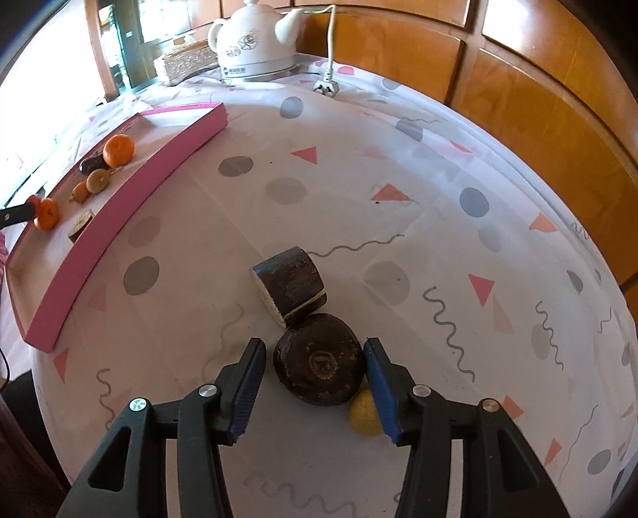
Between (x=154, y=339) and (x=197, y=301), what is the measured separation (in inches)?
1.45

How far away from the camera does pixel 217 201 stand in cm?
17.2

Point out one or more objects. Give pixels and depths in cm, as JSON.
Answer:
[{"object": "dark round fruit", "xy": [319, 369], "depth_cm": 10.4}]

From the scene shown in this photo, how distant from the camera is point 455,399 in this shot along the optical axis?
0.378ft

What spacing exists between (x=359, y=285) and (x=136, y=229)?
6.90 inches

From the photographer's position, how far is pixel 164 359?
0.381 ft

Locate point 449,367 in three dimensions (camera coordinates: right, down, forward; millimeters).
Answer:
(82, 54, 125)

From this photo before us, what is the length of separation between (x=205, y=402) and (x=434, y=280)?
15.0 cm

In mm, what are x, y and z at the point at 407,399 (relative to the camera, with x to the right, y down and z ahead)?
(32, 41, 72)

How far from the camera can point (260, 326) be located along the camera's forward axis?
5.16 inches

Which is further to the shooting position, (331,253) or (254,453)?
(331,253)

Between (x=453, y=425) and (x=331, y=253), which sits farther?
(x=331, y=253)

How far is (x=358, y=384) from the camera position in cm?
10.6

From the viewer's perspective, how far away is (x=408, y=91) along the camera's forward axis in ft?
0.854

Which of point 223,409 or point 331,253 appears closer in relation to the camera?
point 223,409

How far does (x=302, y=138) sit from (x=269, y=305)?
18.1 centimetres

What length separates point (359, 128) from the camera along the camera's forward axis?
0.701 feet

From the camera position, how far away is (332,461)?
0.099 metres
